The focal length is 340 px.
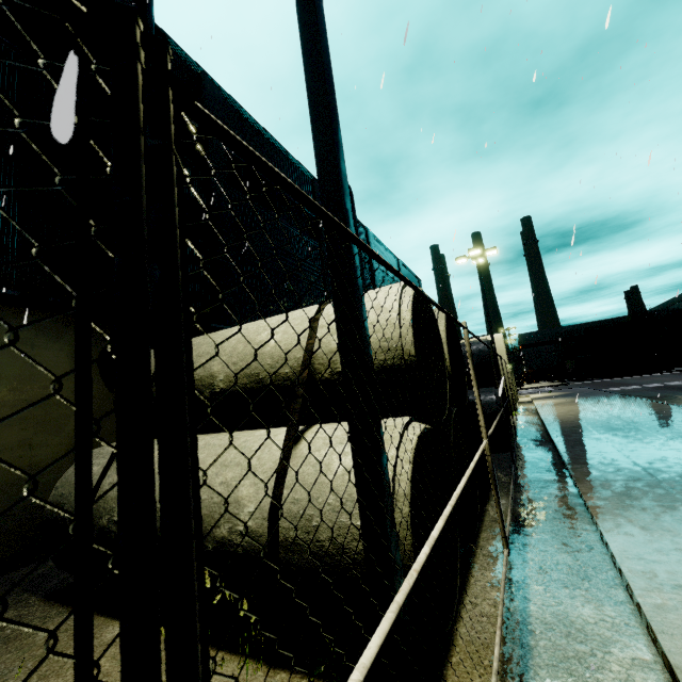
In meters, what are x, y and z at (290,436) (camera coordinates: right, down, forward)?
(-0.54, 1.01, 3.62)

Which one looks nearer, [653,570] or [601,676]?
[601,676]

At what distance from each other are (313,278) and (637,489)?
15177mm

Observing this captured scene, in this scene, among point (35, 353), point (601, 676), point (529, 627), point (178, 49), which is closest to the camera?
point (601, 676)

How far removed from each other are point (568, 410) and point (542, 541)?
1548 cm

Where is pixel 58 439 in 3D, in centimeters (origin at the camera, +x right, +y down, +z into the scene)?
(-588, 205, 709)

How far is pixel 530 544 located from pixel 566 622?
1.61 m

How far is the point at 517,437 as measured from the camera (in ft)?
41.4

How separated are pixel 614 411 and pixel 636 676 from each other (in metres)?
15.9

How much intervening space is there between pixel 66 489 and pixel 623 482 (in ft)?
30.2

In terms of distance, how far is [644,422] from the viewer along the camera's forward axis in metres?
11.6

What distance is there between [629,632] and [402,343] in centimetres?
322

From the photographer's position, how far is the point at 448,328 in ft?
23.5

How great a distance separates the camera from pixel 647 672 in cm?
256

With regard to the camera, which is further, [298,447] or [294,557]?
[298,447]

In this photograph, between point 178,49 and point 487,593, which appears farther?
point 178,49

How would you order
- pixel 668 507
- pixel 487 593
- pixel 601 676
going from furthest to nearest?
pixel 668 507 > pixel 487 593 > pixel 601 676

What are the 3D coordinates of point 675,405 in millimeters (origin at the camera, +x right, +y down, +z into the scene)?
(14183, 2737, 14477)

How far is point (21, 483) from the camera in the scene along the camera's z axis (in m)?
6.47

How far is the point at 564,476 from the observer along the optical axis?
24.5ft

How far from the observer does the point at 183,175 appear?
0.82 metres

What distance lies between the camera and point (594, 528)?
16.2 feet

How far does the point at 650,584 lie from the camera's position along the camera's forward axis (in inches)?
129
